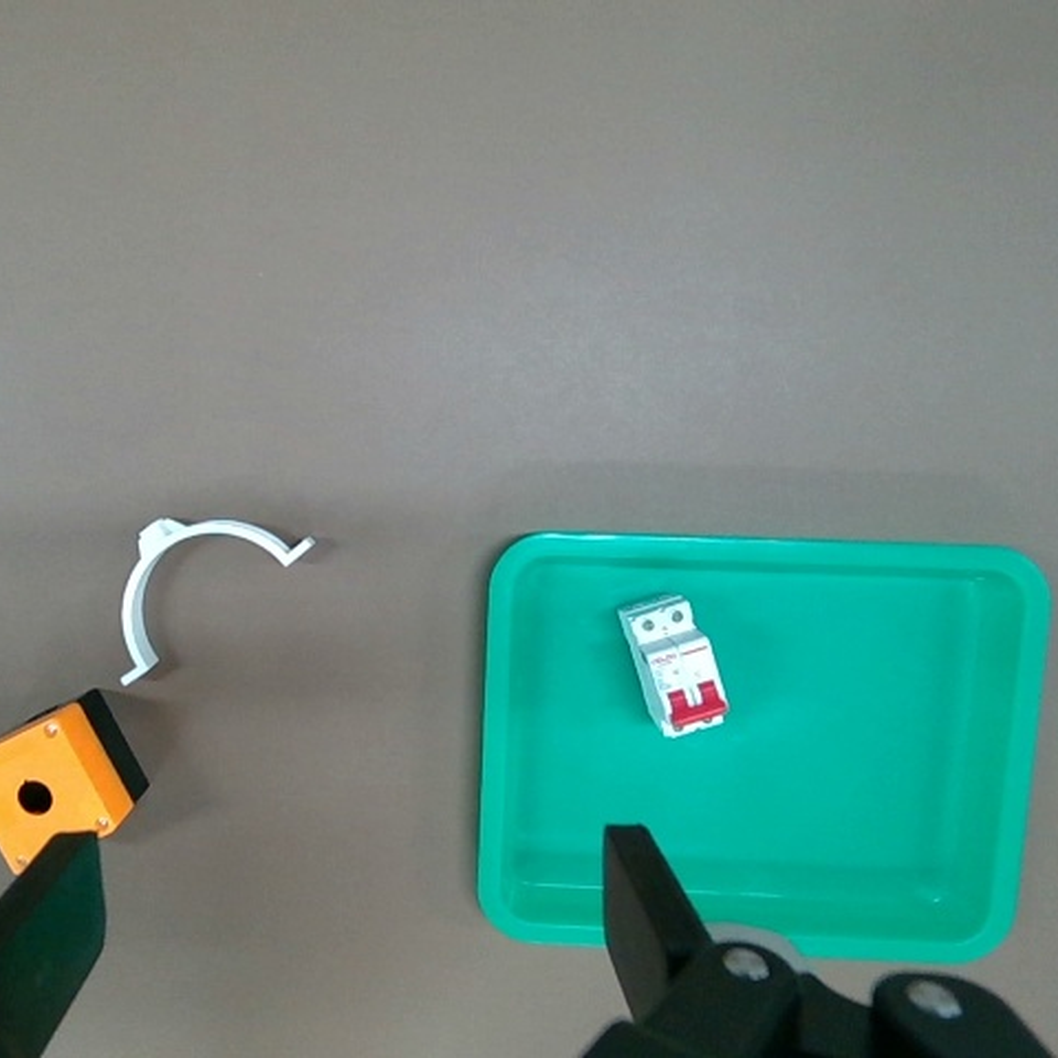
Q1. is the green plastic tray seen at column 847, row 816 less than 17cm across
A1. No

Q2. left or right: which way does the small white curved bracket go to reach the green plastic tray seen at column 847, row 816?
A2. right

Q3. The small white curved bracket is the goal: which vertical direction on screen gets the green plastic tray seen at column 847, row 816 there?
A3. up

